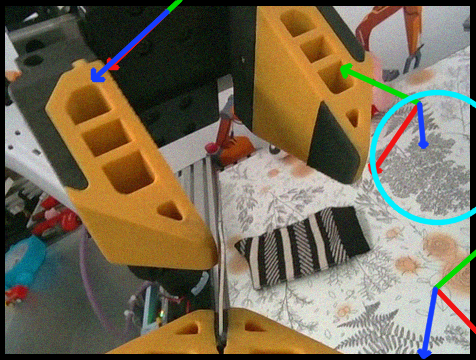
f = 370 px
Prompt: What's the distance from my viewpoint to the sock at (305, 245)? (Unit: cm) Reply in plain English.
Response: I'd estimate 46.5 cm.

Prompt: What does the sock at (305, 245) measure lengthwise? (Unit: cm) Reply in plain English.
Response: It comes to about 14.6 cm.

